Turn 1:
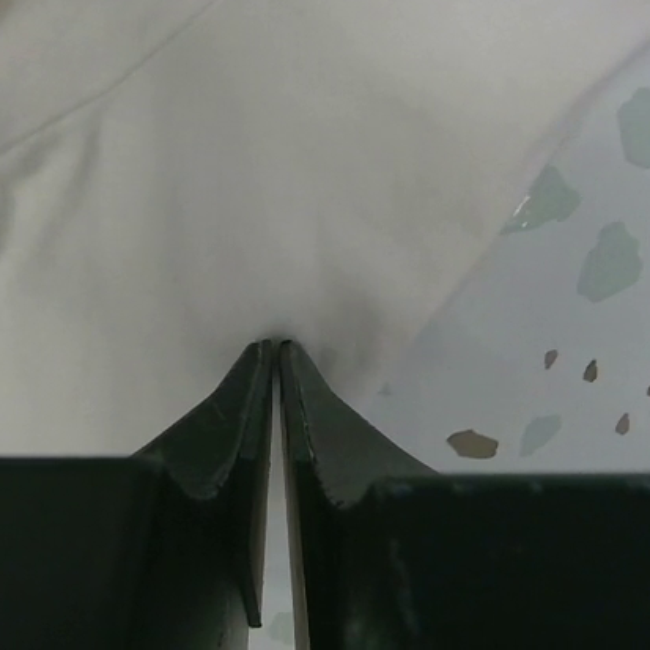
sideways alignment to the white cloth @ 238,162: left: 0.008 metres
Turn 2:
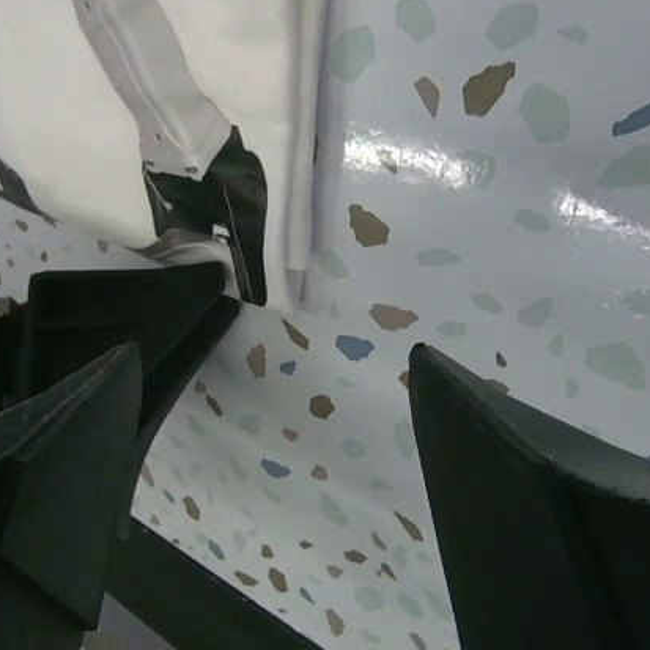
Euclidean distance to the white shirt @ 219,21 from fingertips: 0.135 metres
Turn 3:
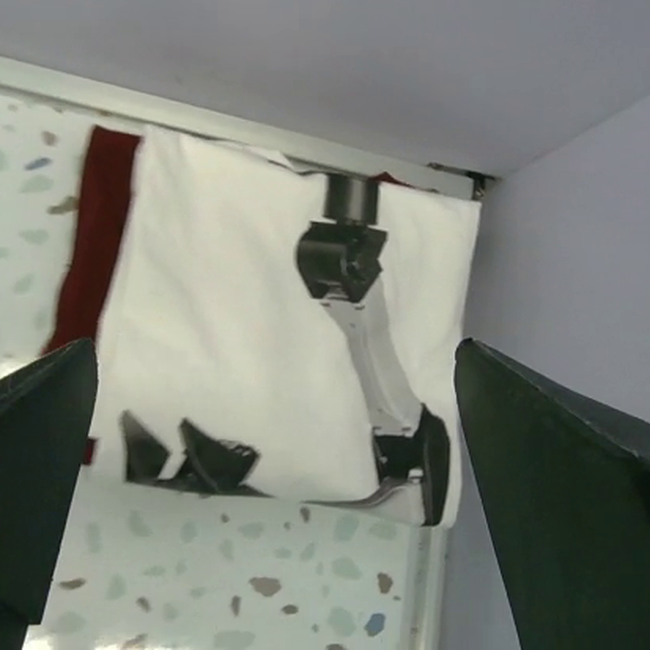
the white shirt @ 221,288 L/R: left
